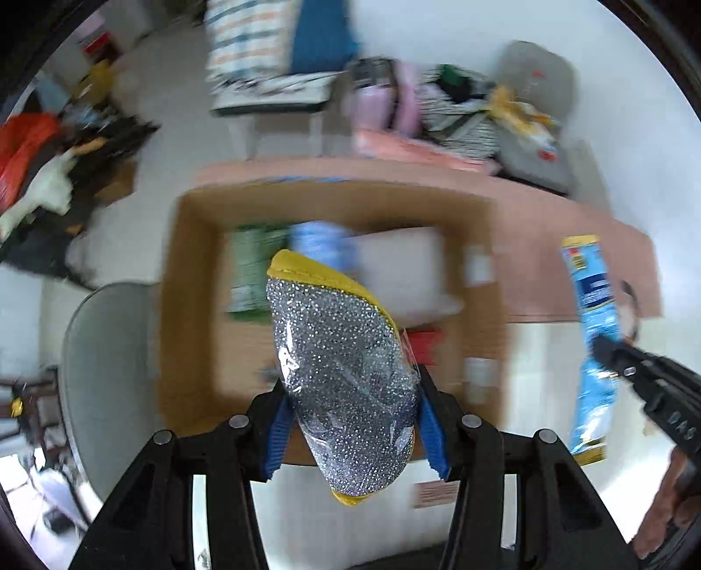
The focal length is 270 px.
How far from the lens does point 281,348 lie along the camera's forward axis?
9.2 cm

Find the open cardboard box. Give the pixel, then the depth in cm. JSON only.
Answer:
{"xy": [188, 246], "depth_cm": 24.9}

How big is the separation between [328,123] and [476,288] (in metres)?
1.290

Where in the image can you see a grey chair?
[105,372]

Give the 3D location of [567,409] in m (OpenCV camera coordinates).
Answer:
(0.383, 0.197, 0.335)

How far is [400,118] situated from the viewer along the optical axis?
755mm

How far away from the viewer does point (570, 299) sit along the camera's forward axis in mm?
363

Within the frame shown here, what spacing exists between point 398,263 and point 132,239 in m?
1.428

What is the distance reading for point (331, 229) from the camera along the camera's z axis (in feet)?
1.002

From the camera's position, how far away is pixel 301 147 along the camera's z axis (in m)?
1.156

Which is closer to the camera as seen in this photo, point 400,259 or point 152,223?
point 400,259

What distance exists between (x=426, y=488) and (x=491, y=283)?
296 millimetres

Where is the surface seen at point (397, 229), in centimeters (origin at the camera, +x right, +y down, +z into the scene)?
(5.6, -8.7, 33.0)

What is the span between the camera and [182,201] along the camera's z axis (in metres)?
0.227

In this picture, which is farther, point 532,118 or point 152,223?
point 152,223

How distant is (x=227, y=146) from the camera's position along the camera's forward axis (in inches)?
44.46

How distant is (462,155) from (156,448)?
105.0 cm

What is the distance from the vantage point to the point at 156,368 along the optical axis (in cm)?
19.8

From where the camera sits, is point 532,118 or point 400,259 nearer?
point 400,259
